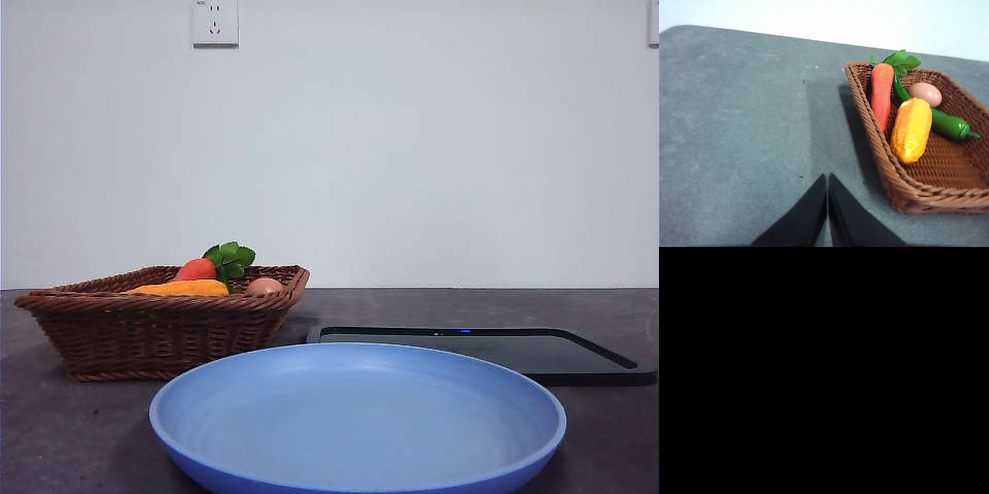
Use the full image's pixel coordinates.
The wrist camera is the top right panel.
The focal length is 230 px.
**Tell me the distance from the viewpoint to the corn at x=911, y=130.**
11 inches

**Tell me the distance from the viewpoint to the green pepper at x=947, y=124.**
14 inches

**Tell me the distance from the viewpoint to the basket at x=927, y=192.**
8 inches

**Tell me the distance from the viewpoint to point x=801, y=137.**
13 inches

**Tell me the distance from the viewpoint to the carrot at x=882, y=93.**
14 inches

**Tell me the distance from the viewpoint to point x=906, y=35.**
29 inches

